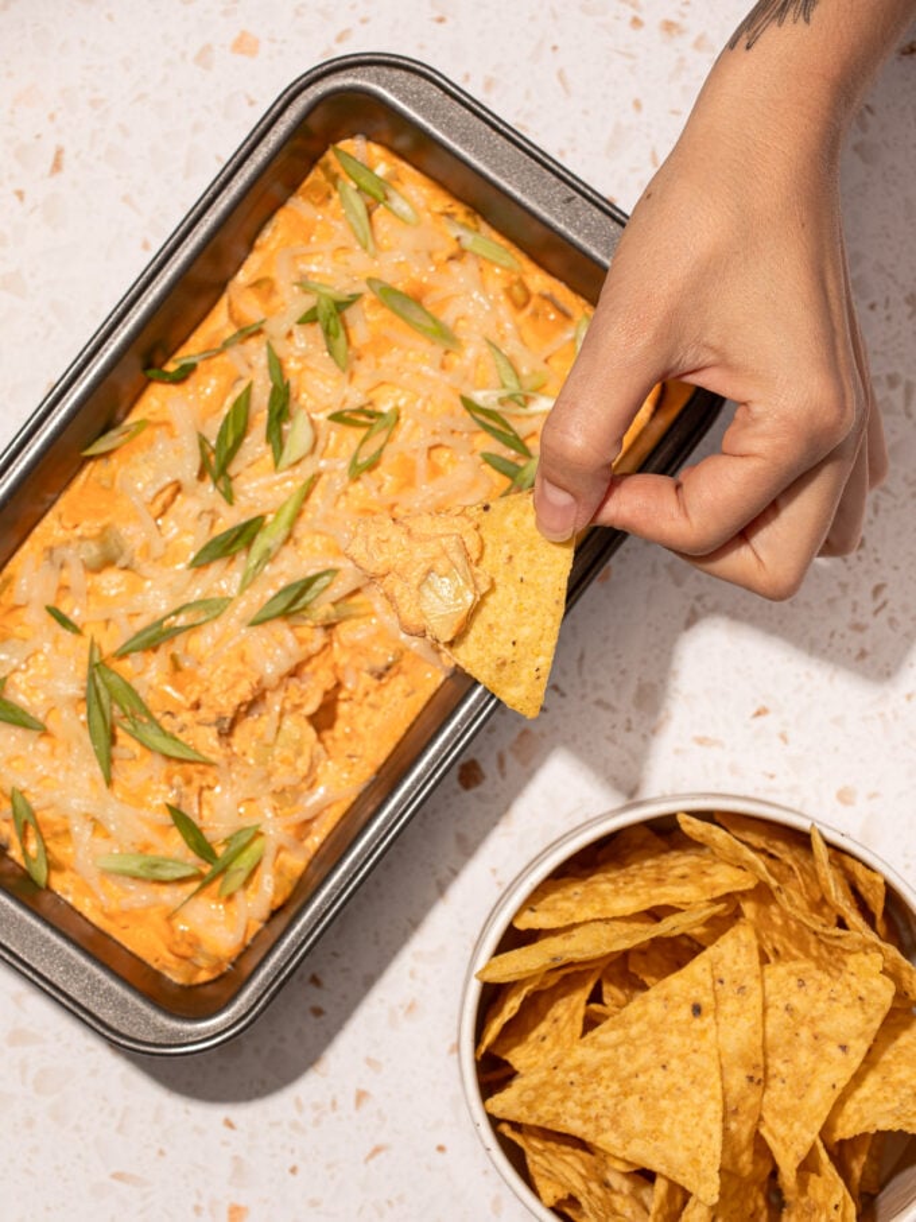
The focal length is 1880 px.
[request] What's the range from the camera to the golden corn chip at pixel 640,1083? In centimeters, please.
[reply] 46.9
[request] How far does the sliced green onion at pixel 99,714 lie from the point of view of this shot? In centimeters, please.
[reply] 49.5
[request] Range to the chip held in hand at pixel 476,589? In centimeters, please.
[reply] 45.9
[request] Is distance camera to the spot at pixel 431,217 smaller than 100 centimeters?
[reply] yep
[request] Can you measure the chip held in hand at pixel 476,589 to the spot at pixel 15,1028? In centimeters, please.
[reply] 19.8
